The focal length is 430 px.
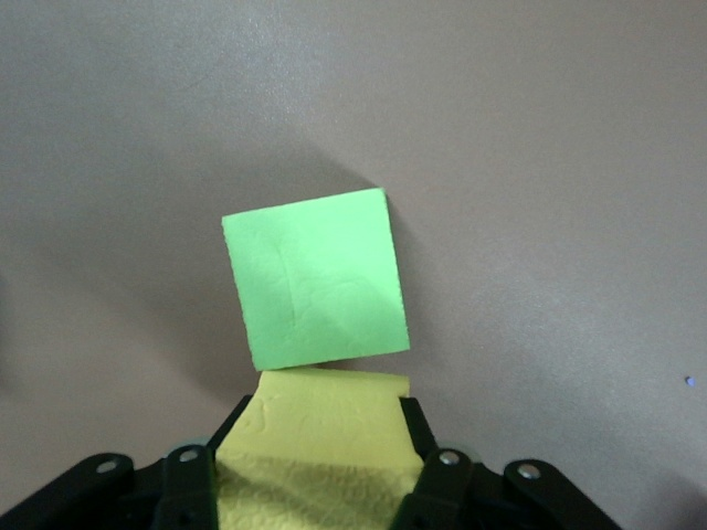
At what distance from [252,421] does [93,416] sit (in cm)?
15.1

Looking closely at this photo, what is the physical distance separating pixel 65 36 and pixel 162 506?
221 mm

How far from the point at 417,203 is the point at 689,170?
0.131 meters

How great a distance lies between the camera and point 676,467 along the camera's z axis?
0.226 m

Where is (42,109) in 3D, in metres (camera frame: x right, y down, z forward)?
(-0.154, -0.079, 0.208)

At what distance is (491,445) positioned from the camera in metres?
0.227

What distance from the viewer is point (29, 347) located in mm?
226

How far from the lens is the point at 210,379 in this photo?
226 mm

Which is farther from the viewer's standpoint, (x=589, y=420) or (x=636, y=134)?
(x=589, y=420)

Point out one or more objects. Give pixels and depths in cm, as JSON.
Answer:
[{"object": "green cube", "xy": [318, 278], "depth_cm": 15.5}, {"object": "yellow cube", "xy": [316, 436], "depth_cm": 12.7}]

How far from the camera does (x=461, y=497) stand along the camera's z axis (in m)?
0.094

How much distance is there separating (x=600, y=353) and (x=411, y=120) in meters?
0.152

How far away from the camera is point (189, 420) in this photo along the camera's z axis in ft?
0.752

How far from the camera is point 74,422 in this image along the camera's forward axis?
232 mm

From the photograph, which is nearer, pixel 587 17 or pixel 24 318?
pixel 587 17

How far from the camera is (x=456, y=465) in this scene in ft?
0.365

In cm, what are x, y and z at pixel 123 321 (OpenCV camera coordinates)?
(-12.2, 2.7, 22.2)
